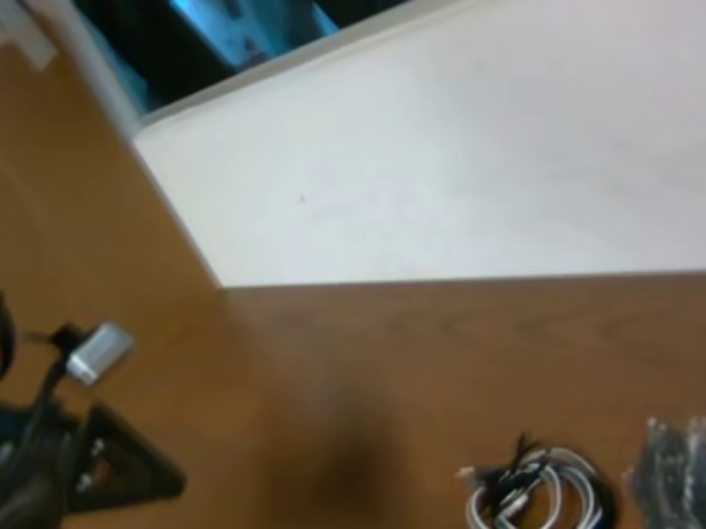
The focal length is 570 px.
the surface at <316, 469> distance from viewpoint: 0.621 m
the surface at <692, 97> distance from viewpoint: 0.567 m
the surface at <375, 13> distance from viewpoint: 0.746 m
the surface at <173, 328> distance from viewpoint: 1.099 m
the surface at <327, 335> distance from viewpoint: 0.845 m
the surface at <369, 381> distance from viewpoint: 0.711 m
